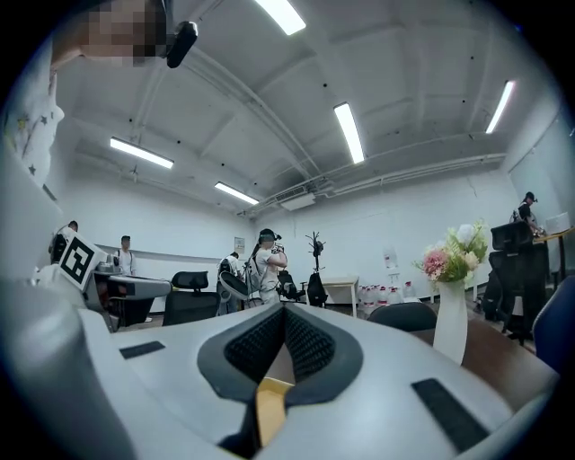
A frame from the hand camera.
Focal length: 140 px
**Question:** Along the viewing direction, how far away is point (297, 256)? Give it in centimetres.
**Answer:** 383

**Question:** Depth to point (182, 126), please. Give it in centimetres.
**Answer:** 162

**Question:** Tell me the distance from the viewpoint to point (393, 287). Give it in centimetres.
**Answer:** 203

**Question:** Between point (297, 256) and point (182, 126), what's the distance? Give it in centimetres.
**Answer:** 394

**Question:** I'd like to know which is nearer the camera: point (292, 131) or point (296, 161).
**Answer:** point (292, 131)

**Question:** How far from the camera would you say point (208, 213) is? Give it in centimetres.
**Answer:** 363

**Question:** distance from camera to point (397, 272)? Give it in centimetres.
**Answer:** 230

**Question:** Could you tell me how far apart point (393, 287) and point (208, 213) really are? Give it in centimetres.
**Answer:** 480

